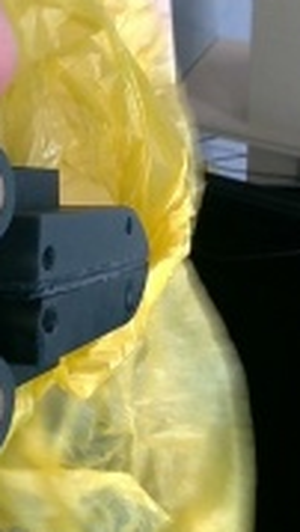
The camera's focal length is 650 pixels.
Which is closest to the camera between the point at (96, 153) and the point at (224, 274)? the point at (96, 153)
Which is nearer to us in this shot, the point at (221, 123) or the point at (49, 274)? the point at (49, 274)
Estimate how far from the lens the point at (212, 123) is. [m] ~2.05 metres
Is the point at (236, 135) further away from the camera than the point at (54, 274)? yep
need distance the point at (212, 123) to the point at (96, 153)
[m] ~1.96 metres
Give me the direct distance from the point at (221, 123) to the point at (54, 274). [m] ~2.03 metres
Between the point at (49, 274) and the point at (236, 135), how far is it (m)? ~2.02 metres
